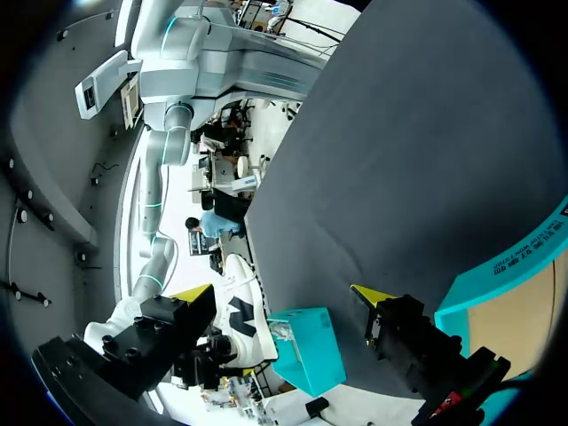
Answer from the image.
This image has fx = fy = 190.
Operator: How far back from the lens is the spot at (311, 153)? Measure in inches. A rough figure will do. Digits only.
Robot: 23
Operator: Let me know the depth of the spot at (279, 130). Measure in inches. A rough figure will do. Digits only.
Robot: 95
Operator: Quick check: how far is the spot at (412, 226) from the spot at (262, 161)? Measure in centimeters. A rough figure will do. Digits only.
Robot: 278
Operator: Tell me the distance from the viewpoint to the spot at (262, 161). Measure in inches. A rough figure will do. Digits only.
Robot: 113
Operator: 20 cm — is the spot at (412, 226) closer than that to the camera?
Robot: No
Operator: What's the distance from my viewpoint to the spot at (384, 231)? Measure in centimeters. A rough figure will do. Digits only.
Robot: 36
